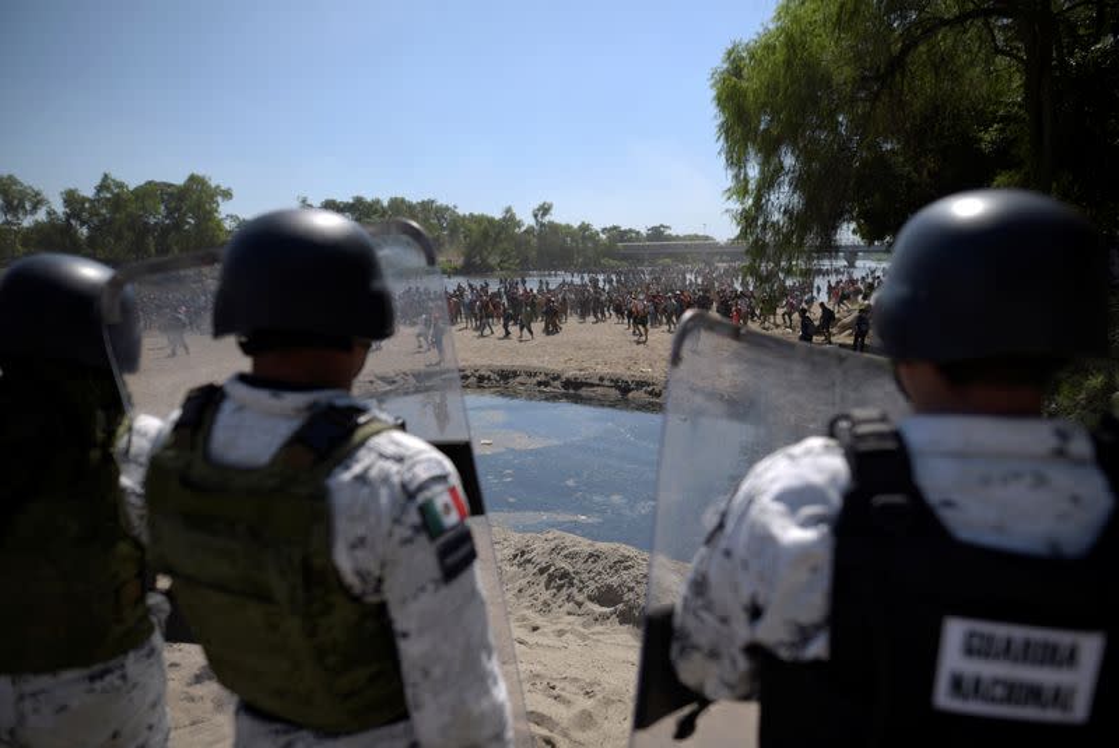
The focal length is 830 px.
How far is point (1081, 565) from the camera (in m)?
0.898
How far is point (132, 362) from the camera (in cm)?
113.9
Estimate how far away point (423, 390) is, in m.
1.175
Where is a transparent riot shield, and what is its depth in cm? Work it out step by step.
Location: (169, 350)
Endpoints: (167, 638), (169, 257)
Apparent span = √((169 - 167)² + (638 - 257)²) = 381 px
Physical span ≈ 52.3 cm
Depth = focal length × physical span / apparent span = 830 × 52.3 / 381 = 113.9 cm
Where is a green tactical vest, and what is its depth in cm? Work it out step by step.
Location: (272, 573)
Endpoints: (190, 394), (347, 733)
Apparent span = √((347 - 190)² + (733 - 394)²) = 374 px
Physical span ≈ 44.2 cm
Depth = focal length × physical span / apparent span = 830 × 44.2 / 374 = 98.1 cm
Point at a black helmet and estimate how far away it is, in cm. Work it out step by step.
Location: (993, 281)
Endpoints: (876, 295), (1105, 270)
Apparent span = √((1105 - 876)² + (295 - 270)²) = 230 px
Physical span ≈ 26.0 cm
Depth = focal length × physical span / apparent span = 830 × 26.0 / 230 = 93.8 cm
